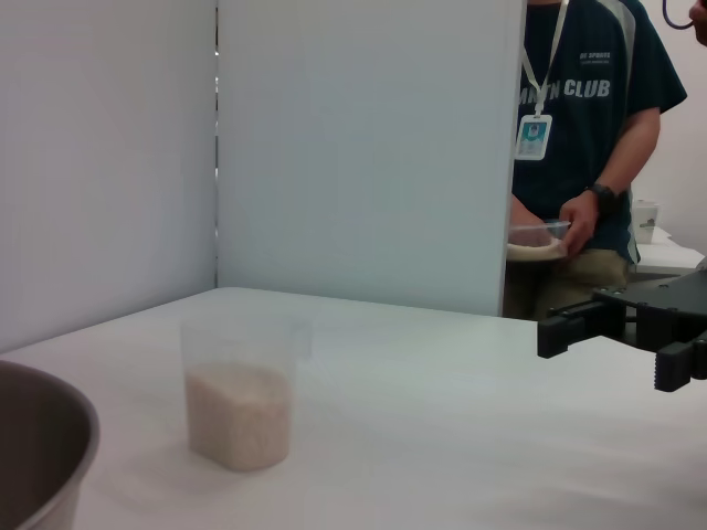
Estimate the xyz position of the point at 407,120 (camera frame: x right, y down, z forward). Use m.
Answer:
(0.072, -0.173, 0.794)

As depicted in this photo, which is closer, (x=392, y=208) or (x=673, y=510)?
(x=673, y=510)

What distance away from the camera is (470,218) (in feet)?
2.568

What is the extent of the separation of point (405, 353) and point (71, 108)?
1.264 ft

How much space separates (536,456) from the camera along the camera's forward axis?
0.407 meters

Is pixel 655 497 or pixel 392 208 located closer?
pixel 655 497

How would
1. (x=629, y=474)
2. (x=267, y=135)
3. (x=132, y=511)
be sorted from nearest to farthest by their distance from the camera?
(x=132, y=511) → (x=629, y=474) → (x=267, y=135)

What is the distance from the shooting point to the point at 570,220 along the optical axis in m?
1.041

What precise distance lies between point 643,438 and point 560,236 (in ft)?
2.075

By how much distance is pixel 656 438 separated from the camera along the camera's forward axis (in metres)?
0.440

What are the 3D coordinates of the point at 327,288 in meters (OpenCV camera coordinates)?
(-0.024, 0.027, 0.861)

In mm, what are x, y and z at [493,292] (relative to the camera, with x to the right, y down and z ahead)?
(172, 28, 786)

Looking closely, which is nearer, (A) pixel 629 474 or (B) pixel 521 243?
(A) pixel 629 474

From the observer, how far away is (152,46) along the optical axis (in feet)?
2.425

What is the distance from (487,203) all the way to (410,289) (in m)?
0.140

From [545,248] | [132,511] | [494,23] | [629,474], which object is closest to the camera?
[132,511]

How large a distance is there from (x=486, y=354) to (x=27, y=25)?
492 mm

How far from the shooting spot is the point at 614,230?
108.6cm

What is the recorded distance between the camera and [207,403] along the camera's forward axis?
378 mm

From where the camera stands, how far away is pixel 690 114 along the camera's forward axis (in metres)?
1.669

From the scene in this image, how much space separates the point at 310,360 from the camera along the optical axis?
1.915 feet

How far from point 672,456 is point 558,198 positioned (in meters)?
0.704

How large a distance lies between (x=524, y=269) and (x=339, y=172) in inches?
16.87
